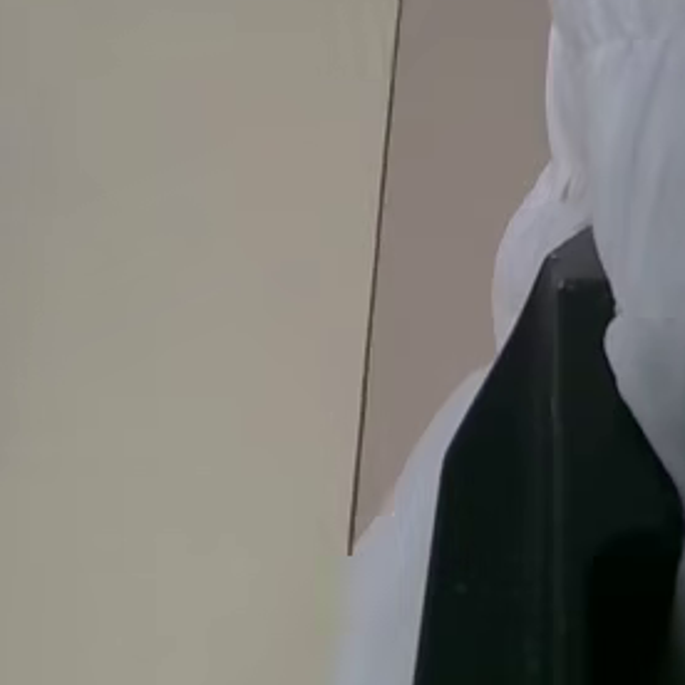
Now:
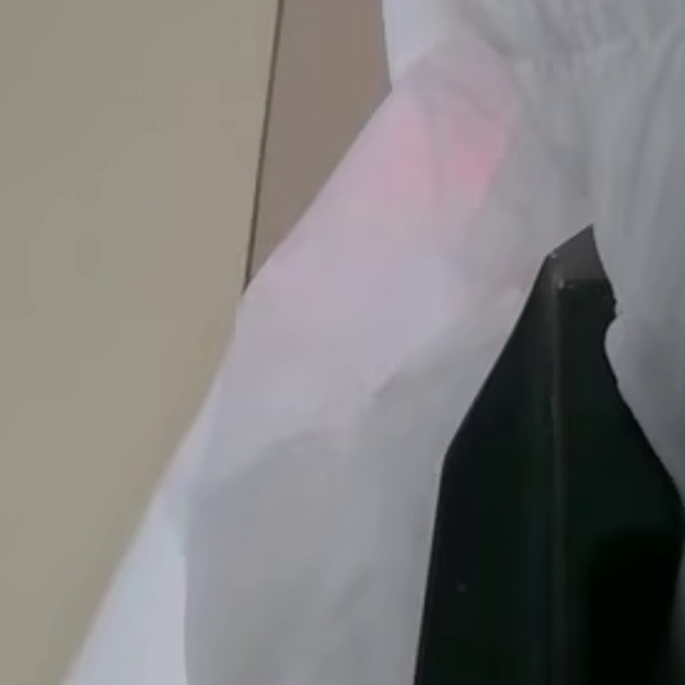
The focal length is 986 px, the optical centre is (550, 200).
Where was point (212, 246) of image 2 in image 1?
[306, 406]
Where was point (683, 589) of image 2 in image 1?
on the gripper
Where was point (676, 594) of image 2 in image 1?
on the gripper
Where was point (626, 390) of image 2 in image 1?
on the gripper
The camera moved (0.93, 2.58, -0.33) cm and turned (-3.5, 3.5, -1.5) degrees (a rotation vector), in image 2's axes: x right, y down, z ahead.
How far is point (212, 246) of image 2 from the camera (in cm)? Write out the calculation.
In image 1: (306, 406)
Lens distortion: small
Without the rotation = (306, 406) rotated by (3.5, -3.5, 1.5) degrees = (239, 340)
Shift in y = 340 - 246 = 94 px
Pixels from centre = 340 - 200 = 140 px
Depth = (focal length * move down - pixels from centre * move ahead) / shift = (986 * 2.58 - 140 * (-0.33)) / 94 = (2543.88 - (-46.2)) / 94 = 2590.08 / 94 = 27.6 cm
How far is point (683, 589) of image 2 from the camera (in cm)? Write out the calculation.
In image 1: it moves with the camera, so can't triangulate
Estimated depth ≈ 6.0 cm
